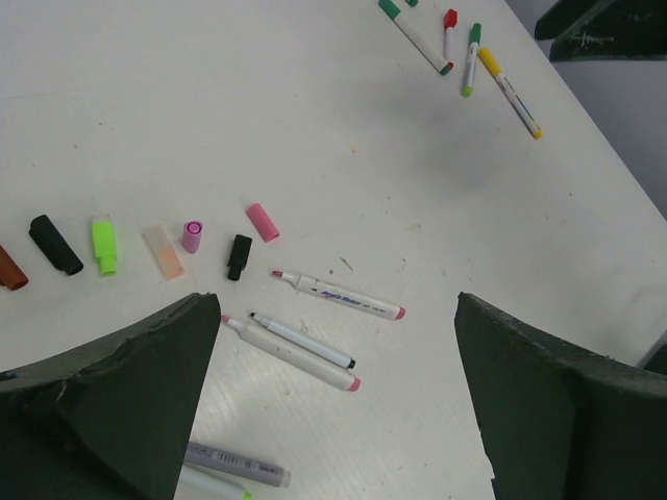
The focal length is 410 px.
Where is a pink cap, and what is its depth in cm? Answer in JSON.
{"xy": [267, 229], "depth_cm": 31.9}
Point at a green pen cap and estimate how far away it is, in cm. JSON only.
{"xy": [102, 226], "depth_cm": 27.0}
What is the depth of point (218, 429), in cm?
26.0
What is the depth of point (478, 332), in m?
0.124
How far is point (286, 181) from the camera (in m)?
0.351
